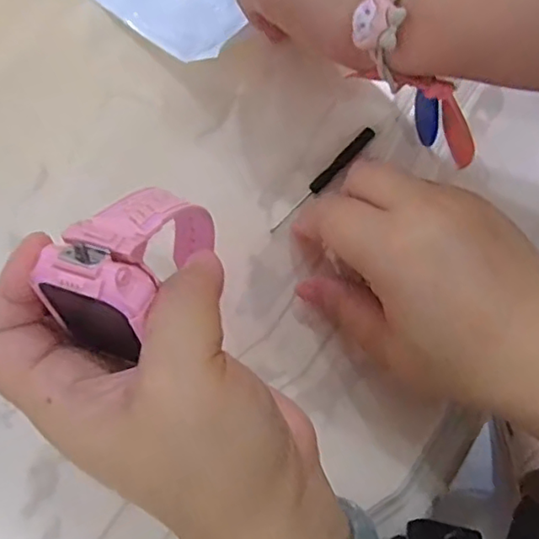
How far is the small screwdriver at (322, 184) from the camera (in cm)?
29.7
